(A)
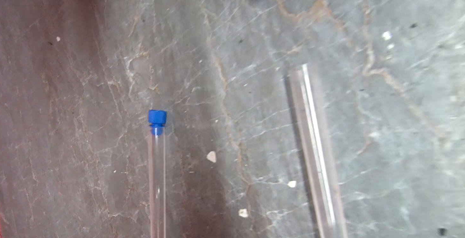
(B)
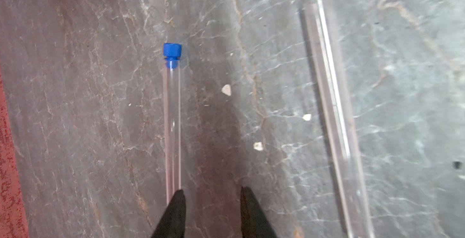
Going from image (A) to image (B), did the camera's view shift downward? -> Yes
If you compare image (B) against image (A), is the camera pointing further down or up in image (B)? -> Down
